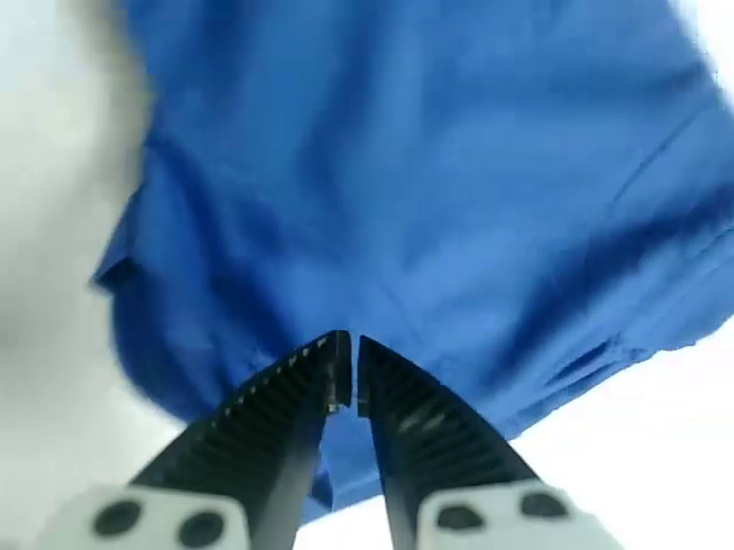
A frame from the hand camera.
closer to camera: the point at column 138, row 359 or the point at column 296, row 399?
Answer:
The point at column 296, row 399
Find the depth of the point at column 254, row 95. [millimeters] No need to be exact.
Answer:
Around 146 millimeters
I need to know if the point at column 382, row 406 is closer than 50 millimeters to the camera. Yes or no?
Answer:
No
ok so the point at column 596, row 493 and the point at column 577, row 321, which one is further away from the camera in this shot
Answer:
The point at column 596, row 493
